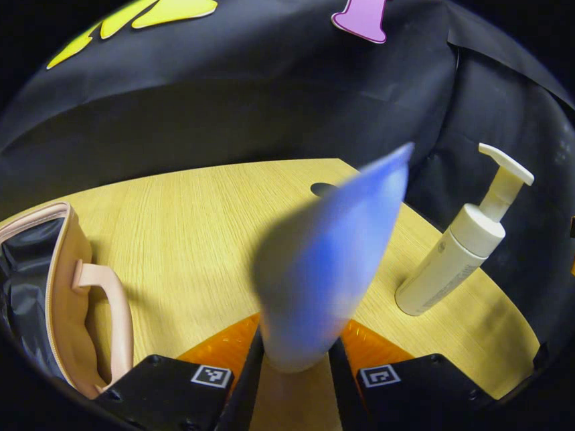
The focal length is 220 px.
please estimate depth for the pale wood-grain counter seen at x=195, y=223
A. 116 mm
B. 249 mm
B.
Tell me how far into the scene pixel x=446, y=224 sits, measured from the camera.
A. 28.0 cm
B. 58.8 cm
B.
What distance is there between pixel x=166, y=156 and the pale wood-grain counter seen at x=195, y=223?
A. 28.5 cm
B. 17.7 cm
B.
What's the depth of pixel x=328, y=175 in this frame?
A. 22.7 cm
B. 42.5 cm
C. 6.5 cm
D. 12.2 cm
B.
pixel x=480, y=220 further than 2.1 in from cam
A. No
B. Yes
B.
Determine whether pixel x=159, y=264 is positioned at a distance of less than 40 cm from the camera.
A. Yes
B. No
A.
